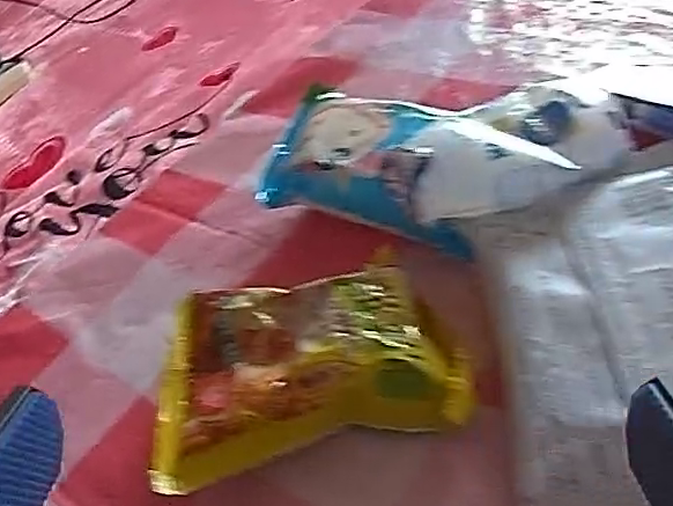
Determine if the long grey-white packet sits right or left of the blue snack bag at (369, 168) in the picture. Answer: right
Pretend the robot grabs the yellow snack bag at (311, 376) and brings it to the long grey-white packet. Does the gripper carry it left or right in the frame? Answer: right
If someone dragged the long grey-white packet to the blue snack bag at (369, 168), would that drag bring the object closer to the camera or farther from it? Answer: farther
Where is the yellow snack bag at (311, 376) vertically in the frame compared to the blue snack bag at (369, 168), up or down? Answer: down
